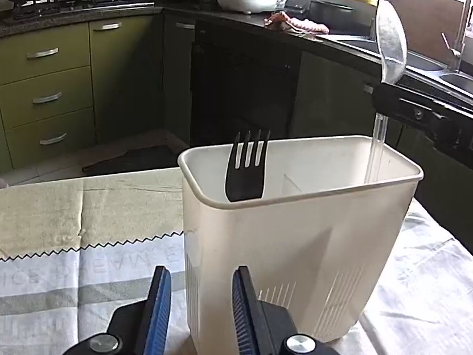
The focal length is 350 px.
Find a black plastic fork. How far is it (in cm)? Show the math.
Position in the image: (246, 167)
Edges: (227, 163), (264, 168)
Size in the image = √((264 − 227)² + (168 − 163)²) = 37 px
Actual size ≈ 2.4 cm
Depth = focal length × actual size ÷ size in the image = 350 × 2.4 ÷ 37 = 22.7 cm
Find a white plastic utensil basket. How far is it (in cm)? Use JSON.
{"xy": [315, 241], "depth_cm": 17.7}
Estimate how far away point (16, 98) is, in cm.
141.6
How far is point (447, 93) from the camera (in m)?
0.69
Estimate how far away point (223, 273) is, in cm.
17.3
